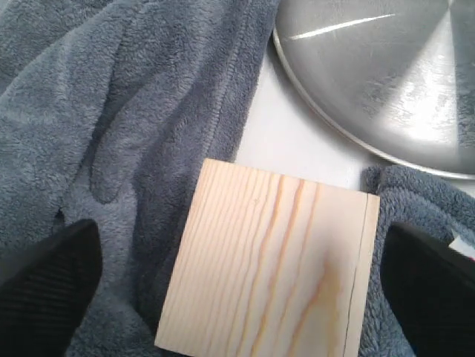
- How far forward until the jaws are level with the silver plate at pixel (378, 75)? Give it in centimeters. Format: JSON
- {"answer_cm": 16.1}
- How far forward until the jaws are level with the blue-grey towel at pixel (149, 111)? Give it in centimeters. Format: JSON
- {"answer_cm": 12.9}
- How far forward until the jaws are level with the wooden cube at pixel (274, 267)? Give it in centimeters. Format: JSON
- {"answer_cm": 2.7}
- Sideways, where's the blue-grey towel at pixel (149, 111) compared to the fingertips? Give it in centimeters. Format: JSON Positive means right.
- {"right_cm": -5.6}
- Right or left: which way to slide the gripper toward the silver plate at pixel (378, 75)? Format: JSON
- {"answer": "right"}
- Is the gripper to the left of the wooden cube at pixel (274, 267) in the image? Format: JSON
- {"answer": true}
